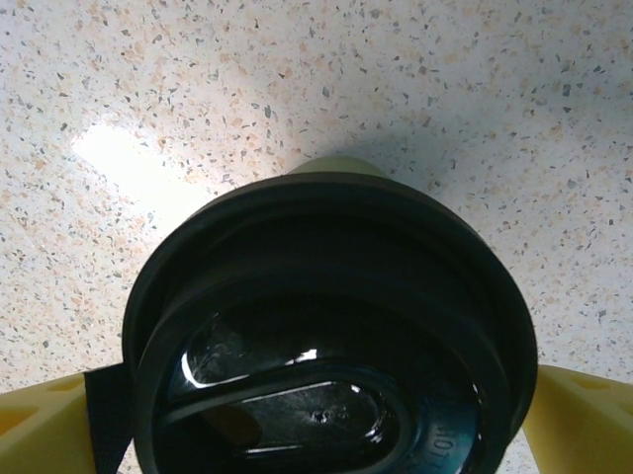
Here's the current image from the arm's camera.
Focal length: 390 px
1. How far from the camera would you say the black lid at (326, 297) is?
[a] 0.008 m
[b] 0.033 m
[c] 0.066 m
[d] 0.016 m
[c]
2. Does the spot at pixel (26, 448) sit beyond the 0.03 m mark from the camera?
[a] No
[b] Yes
[b]
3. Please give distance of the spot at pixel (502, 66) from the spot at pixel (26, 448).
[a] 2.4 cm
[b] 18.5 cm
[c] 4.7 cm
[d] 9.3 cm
[b]
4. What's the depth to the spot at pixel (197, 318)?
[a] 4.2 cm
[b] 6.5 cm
[b]
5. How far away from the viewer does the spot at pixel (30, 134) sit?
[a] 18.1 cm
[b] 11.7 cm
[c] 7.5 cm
[a]
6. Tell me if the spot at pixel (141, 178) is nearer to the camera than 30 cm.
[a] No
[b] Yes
[b]
